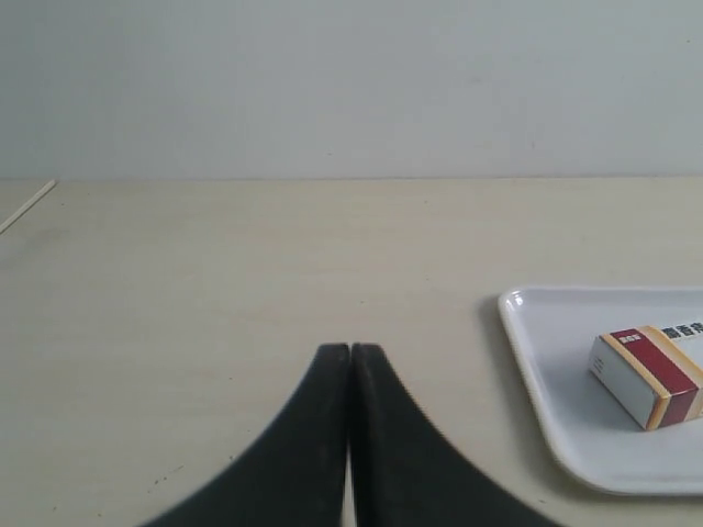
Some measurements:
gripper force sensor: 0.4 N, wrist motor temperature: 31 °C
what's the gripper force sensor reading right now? 0.4 N
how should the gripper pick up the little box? grip it gently across its narrower sides so it doesn't get crushed, then lift it straight up.
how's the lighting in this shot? it's soft and fairly even, though a bit dim.
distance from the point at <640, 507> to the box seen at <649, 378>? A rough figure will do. 7 centimetres.
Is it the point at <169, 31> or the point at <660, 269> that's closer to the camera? The point at <660, 269>.
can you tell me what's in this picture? a light wooden table against a plain pale wall, with a small white, red and tan box sitting in a light grey tray on the right and dark gripper fingers at the bottom.
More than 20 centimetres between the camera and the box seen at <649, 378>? Yes.
